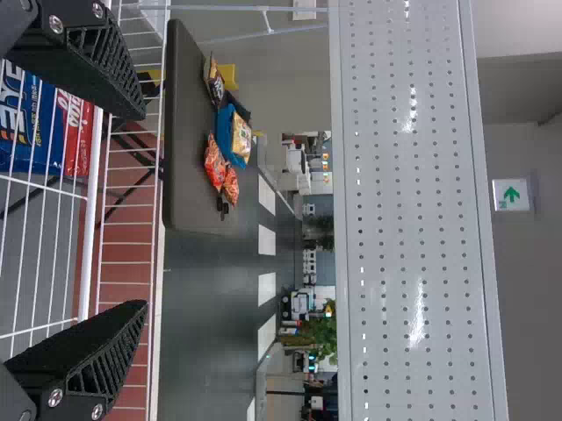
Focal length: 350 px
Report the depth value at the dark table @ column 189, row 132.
1.308 metres
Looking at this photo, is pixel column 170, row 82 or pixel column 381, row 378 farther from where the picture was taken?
Pixel column 170, row 82
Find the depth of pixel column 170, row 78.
1.212 metres
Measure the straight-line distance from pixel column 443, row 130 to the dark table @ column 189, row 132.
1.064 metres
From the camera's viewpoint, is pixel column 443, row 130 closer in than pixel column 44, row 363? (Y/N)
N
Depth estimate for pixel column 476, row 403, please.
0.368 metres
